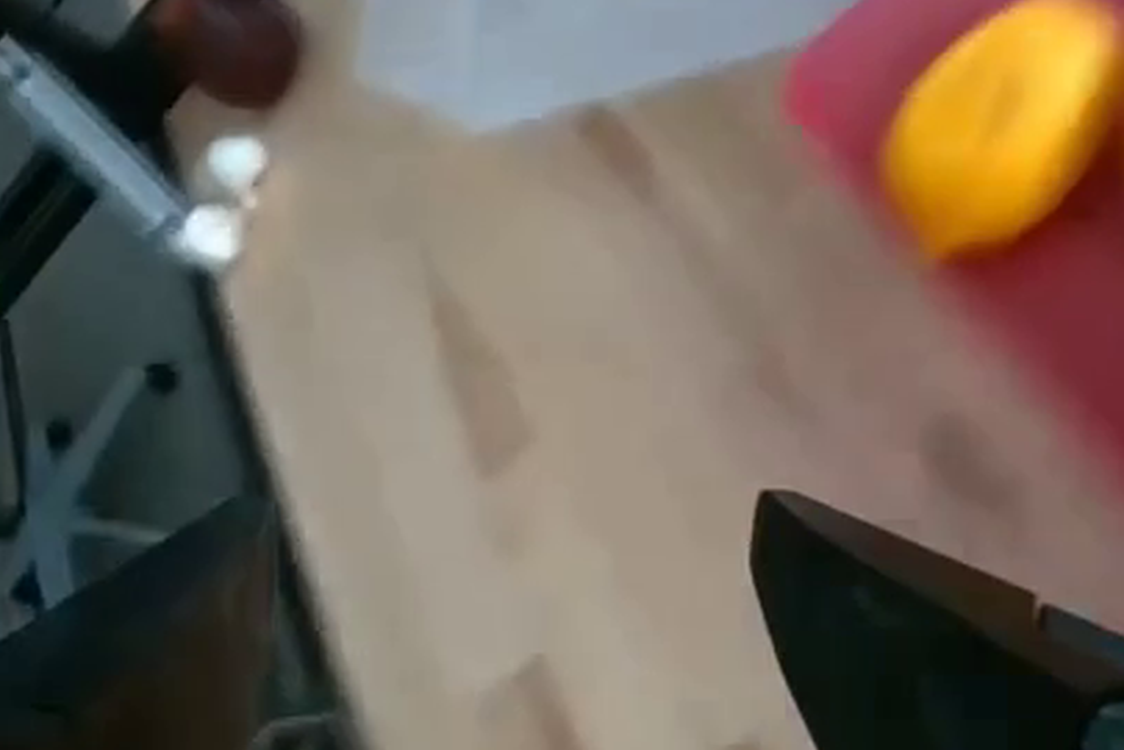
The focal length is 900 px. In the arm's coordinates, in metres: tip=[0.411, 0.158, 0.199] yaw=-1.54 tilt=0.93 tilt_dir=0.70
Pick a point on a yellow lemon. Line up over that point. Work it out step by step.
Yellow lemon: pixel (1006, 109)
Going straight down, the gripper lands at: (941, 616)
Error right in the image: about 0.046 m
Error up in the image: about 0.124 m
Image right, in the arm's axes = (cos(yaw), sin(yaw)) = (cos(-1.54), sin(-1.54)) = (0.031, -1.000)
Image up, in the arm's axes = (-sin(yaw), cos(yaw)) = (1.000, 0.031)
Move = error right * image right + error up * image up = 0.046 * (0.031, -1.000) + 0.124 * (1.000, 0.031) = (0.125, -0.042) m
Goal = tip + move = (0.411, 0.158) + (0.125, -0.042) = (0.536, 0.116) m
Length of the move = sqrt(0.125^2 + (-0.042)^2) = 0.132 m
Lined up to begin with (within 0.02 m)? 0.132 >= 0.02, so no
